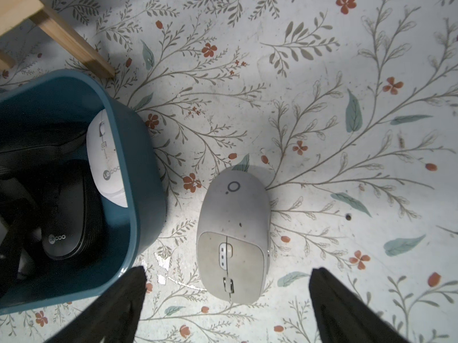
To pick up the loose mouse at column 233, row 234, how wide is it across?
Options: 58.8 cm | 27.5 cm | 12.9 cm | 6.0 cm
6.0 cm
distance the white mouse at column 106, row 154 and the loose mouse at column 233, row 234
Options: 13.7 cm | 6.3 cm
13.7 cm
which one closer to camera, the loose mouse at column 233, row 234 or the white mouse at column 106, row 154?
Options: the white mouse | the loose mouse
the loose mouse
